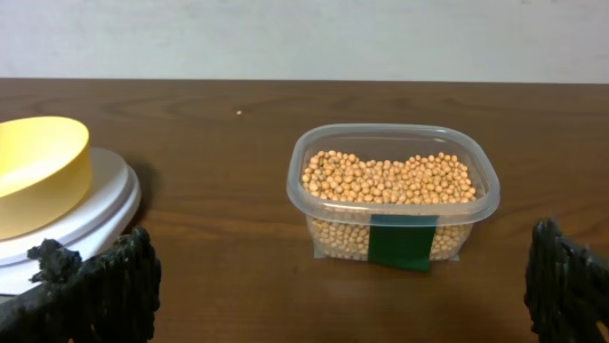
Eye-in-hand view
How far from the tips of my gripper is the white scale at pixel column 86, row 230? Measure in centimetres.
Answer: approx. 26.7 centimetres
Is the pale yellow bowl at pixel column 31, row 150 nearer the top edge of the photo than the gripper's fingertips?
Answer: yes
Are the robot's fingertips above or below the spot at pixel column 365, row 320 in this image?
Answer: above
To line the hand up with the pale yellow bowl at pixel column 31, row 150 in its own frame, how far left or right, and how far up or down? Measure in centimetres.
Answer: 27.1 centimetres left, 7.6 centimetres down
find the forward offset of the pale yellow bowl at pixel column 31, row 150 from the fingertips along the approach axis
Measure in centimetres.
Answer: approx. 21.7 centimetres
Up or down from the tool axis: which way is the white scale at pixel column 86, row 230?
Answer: down
